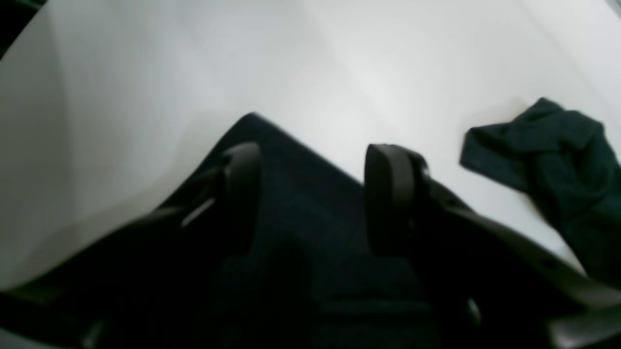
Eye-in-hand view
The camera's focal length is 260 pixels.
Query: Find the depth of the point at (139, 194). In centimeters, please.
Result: 16.7
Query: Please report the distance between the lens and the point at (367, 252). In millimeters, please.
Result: 182
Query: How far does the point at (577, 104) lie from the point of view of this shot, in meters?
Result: 0.267
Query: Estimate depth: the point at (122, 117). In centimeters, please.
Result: 17.8
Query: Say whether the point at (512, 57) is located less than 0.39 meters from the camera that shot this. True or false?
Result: true
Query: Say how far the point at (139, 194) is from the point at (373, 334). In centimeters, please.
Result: 17.4
